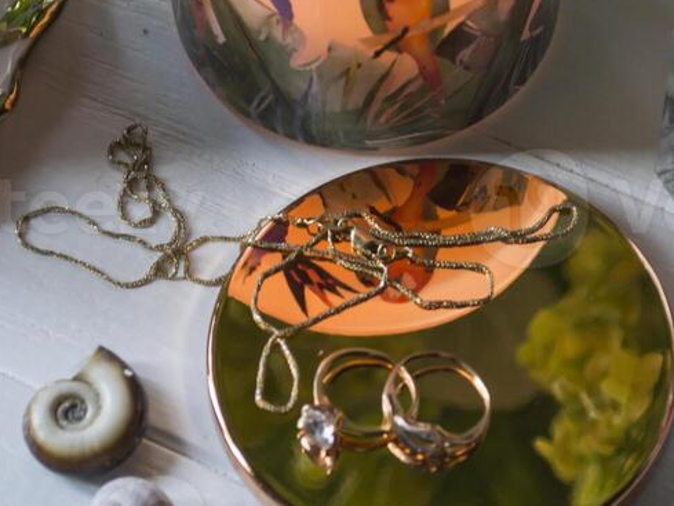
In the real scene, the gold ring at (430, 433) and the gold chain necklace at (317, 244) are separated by fifty-one millimetres, point to point.
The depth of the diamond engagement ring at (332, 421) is four hundred sixty-six millimetres.
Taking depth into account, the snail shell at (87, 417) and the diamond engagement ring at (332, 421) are forty-seven millimetres apart.
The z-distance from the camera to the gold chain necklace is four hundred ninety-three millimetres.
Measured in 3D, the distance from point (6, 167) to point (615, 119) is one hundred twenty-six millimetres.
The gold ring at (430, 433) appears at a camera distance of four hundred sixty-three millimetres.
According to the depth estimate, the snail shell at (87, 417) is four hundred seventy-four millimetres from the camera.
